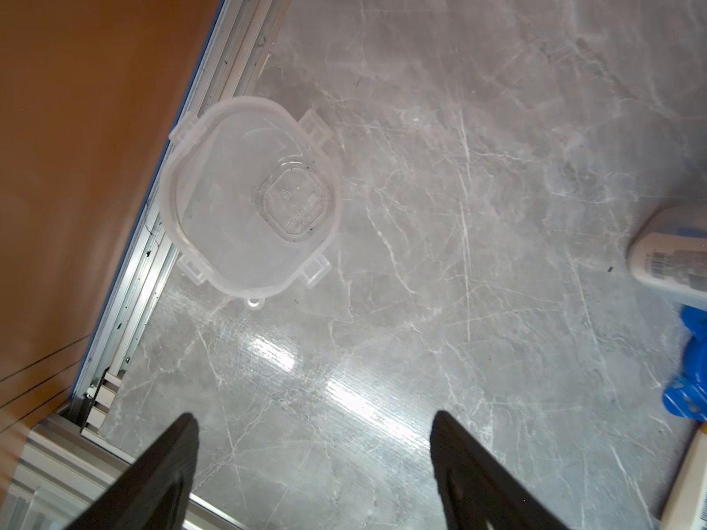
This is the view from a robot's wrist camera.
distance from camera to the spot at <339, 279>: 11 inches.
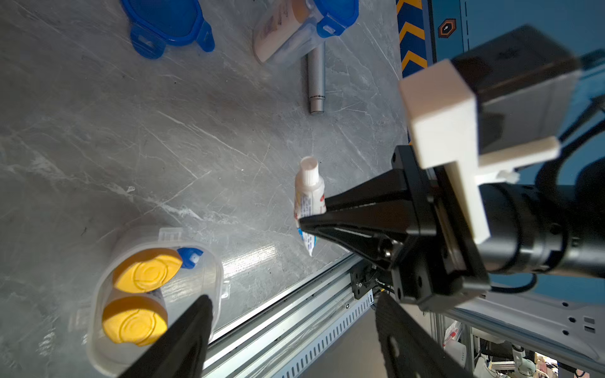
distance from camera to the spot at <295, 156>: 15 inches.
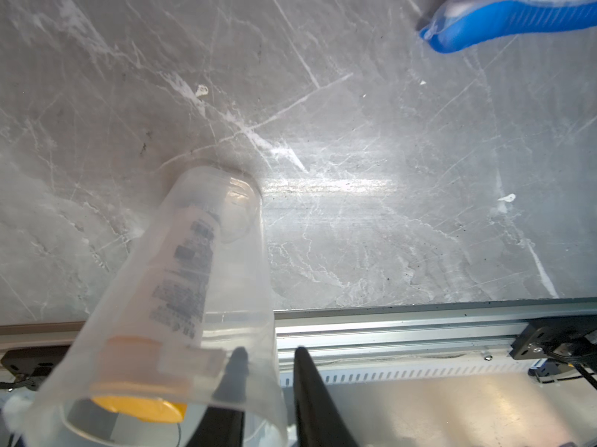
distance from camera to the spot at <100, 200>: 7 inches.
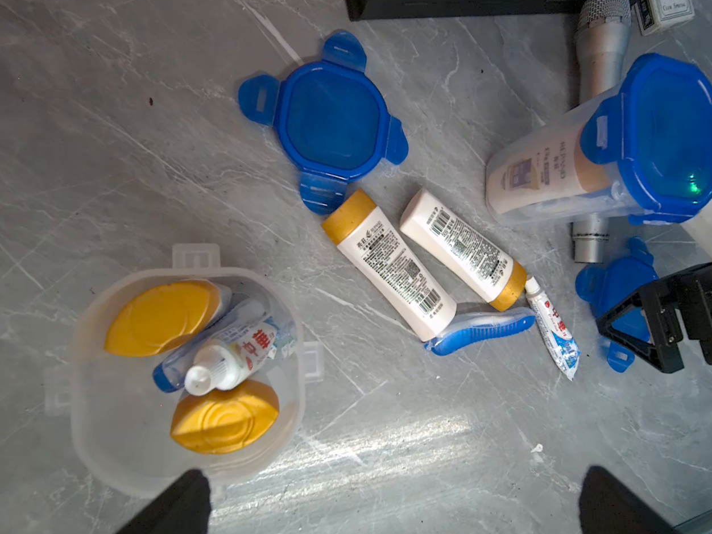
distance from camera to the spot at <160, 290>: 6 inches.
